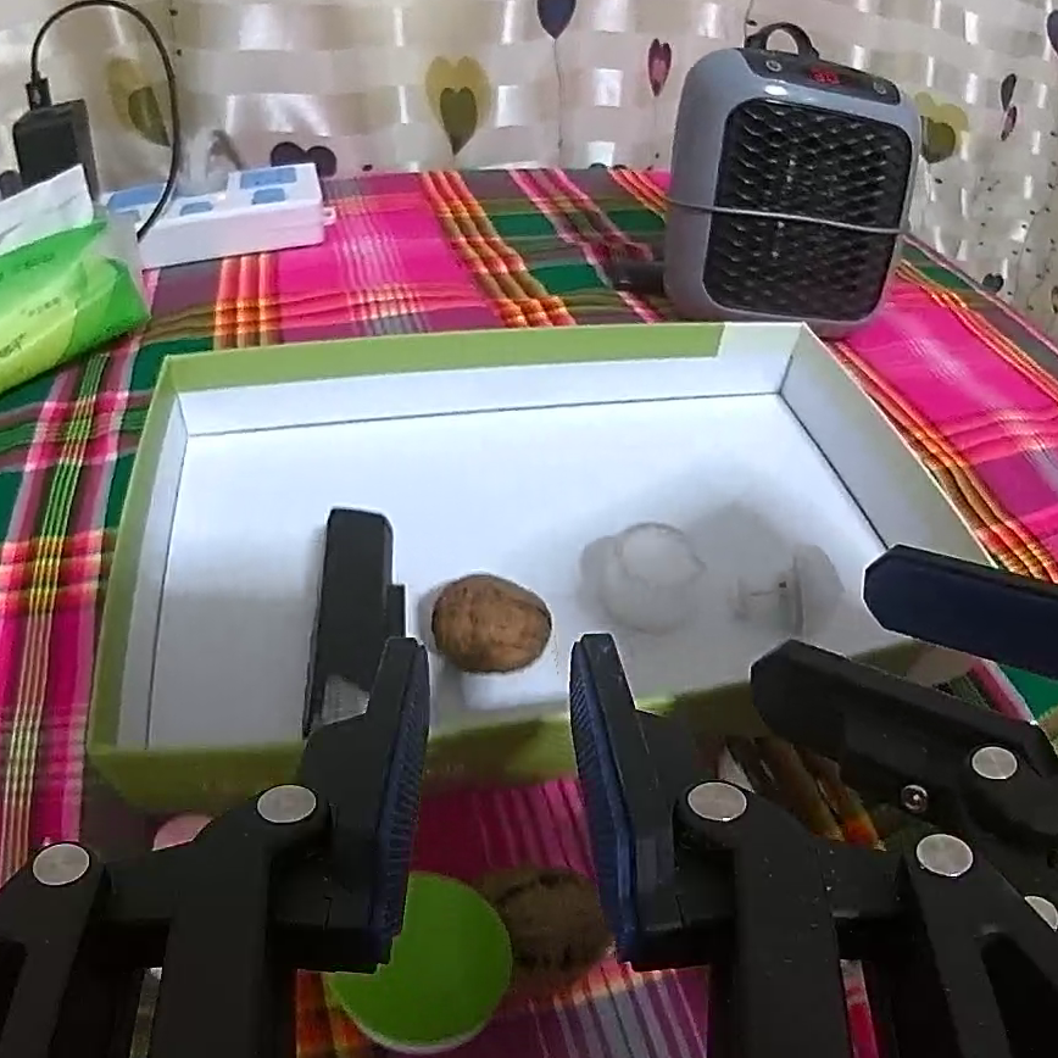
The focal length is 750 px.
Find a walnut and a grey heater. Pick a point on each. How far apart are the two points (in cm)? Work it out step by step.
Walnut: at (490, 623), depth ≈ 18.1 cm
Grey heater: at (792, 188), depth ≈ 29.2 cm
Offset in the image plane ≈ 20.5 cm
Depth offset = 29.2 − 18.1 = 11.1 cm
Distance = √(offset in the image plane² + depth offset²) = √(20.5² + 11.1²) = 23.3 cm
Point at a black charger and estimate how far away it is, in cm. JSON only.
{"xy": [55, 133], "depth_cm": 32.6}
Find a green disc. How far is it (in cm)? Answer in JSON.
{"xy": [433, 962], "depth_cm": 11.2}
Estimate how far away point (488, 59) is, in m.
0.466
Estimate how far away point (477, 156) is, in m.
0.511
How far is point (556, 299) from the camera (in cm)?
35.0
